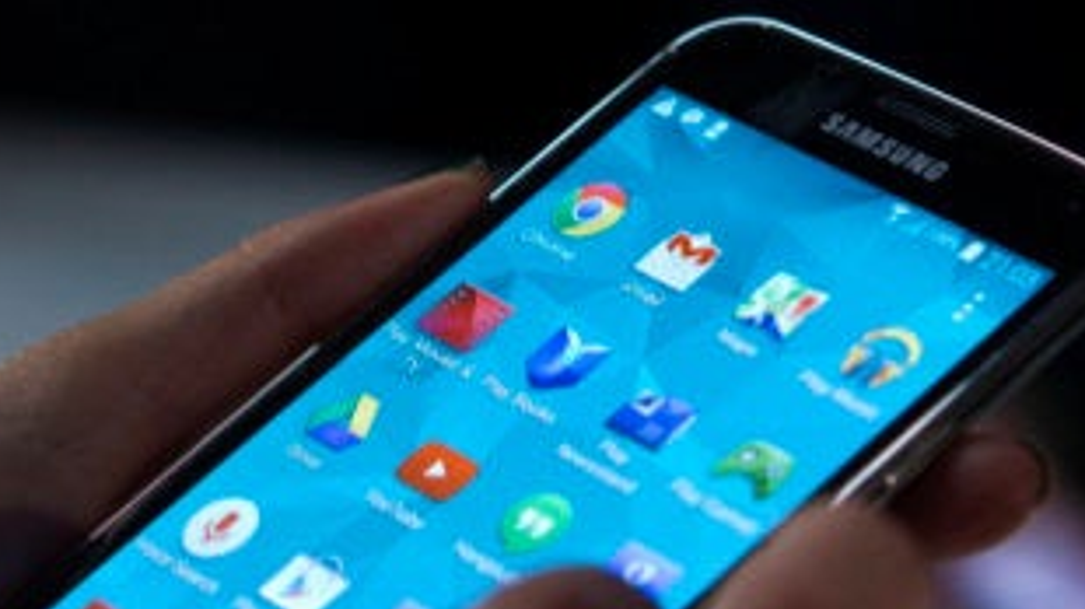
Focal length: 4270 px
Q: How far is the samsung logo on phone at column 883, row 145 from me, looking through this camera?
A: 488mm
